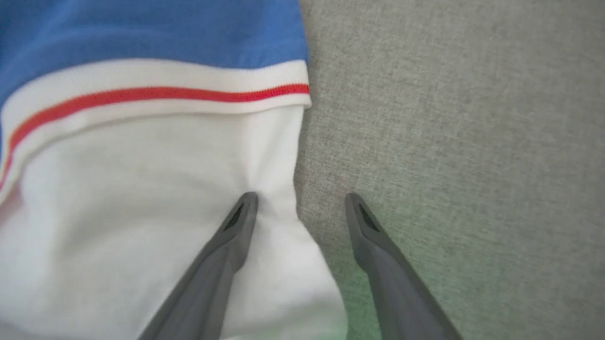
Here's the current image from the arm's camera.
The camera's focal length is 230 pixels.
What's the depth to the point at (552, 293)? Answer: 92 millimeters.
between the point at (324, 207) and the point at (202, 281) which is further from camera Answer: The point at (324, 207).
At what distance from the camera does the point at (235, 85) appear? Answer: 104 millimeters.
